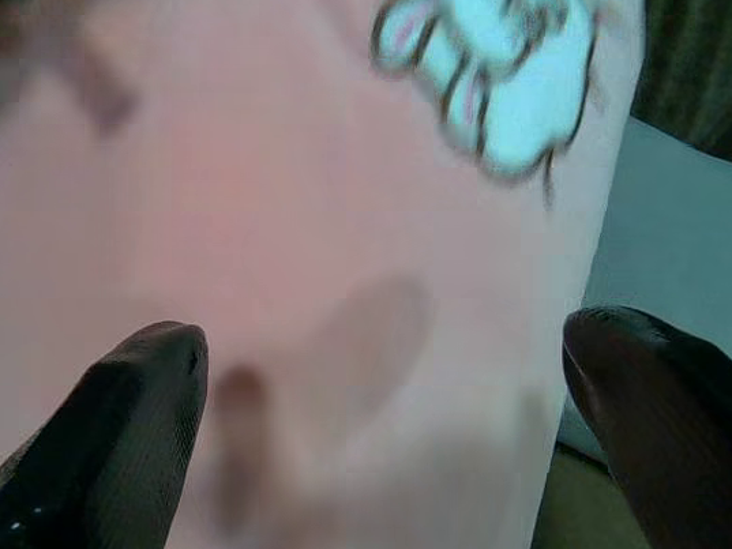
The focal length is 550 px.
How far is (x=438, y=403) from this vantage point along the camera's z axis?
0.585 feet

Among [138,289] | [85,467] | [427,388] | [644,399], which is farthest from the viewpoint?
[427,388]

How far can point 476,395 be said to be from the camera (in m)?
0.186

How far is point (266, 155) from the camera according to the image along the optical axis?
0.164m

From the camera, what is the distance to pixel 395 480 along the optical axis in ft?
0.559

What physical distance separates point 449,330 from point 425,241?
30 mm

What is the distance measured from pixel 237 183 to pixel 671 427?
0.124 meters

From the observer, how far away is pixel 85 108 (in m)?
0.155

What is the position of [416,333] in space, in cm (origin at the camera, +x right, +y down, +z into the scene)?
(1.6, 1.9, 17.7)

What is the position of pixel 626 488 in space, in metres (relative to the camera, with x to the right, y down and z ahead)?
(0.040, 0.033, 0.087)

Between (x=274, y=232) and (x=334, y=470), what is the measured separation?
73 millimetres

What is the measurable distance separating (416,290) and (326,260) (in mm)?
33

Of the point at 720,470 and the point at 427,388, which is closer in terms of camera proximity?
the point at 720,470

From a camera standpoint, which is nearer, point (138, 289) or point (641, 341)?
point (641, 341)

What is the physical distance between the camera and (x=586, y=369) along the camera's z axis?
0.098 metres

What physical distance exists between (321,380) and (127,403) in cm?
9.4

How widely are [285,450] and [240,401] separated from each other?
21mm

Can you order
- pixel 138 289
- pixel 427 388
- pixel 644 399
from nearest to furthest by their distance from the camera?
pixel 644 399 < pixel 138 289 < pixel 427 388

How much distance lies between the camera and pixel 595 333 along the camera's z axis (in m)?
0.096

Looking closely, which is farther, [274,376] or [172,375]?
[274,376]

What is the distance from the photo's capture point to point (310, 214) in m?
0.167

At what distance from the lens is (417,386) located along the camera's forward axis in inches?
6.91

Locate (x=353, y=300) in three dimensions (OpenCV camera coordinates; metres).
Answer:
(-0.004, 0.008, 0.169)
